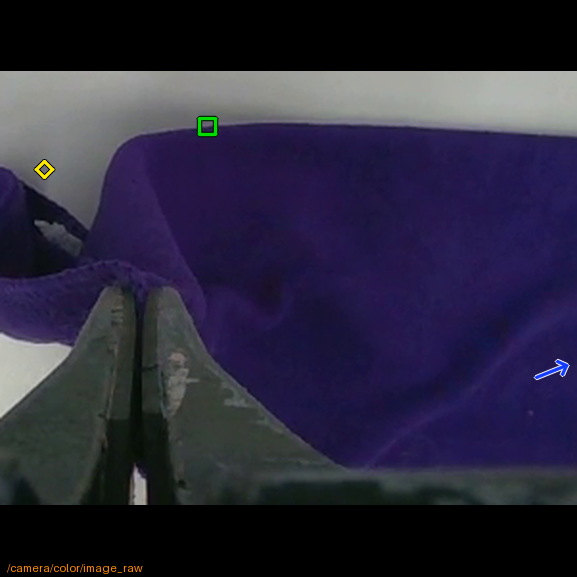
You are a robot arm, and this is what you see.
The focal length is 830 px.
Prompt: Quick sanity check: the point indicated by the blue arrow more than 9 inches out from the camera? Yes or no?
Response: Yes.

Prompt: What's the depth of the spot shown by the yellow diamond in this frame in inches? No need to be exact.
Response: Roughly 12 inches from the viewpoint.

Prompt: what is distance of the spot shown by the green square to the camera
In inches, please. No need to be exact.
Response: Estimated at 13 inches.

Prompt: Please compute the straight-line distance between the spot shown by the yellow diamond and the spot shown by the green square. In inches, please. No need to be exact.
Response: Just about 3 inches.

